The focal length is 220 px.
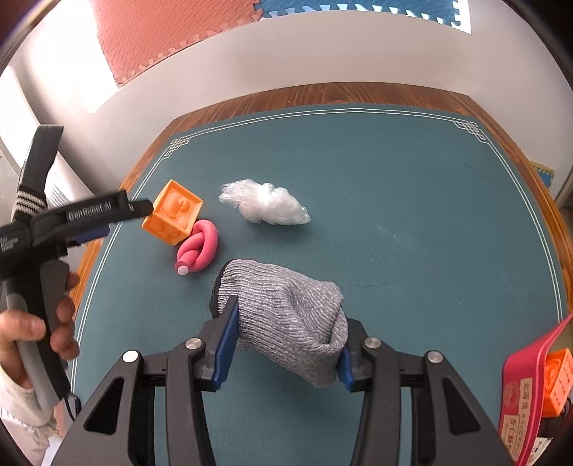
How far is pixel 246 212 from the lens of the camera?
0.730 feet

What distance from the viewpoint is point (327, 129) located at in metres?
0.33

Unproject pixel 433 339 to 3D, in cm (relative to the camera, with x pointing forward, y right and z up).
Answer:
(14.4, 13.2, -8.3)

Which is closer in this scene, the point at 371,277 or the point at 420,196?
the point at 371,277

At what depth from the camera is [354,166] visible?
270 mm

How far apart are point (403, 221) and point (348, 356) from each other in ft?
0.61

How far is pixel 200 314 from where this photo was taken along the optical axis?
0.21 metres

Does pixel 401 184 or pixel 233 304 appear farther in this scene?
pixel 401 184

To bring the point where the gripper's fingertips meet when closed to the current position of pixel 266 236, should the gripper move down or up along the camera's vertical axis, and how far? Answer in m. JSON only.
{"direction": "up", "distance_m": 0.045}

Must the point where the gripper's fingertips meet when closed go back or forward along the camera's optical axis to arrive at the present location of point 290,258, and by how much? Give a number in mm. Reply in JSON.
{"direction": "forward", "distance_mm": 92}

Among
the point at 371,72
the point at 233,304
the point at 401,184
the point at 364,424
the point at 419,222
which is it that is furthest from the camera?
the point at 371,72

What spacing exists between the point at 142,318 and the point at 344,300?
23.9cm

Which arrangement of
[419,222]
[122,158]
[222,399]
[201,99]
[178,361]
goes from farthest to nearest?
[122,158], [201,99], [419,222], [222,399], [178,361]

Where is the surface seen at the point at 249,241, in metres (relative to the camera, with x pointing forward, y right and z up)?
(0.245, -0.037, 0.003)

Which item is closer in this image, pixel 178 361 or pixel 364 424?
pixel 364 424

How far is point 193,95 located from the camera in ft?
1.78

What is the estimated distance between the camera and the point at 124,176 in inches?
34.41

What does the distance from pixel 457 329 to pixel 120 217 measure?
30.5cm

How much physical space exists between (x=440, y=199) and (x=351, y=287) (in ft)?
0.53

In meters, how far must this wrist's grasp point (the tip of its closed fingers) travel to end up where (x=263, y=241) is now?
0.12

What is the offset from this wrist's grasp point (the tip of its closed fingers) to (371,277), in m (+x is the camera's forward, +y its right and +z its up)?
(0.061, 0.082, 0.005)

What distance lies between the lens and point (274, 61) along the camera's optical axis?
0.45 m

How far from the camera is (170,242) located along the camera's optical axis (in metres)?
0.24

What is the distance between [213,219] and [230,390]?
205mm

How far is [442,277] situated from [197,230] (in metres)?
0.27

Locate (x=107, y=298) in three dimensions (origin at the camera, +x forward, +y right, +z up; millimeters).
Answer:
(257, -276, -86)

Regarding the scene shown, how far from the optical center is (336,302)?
0.10 m
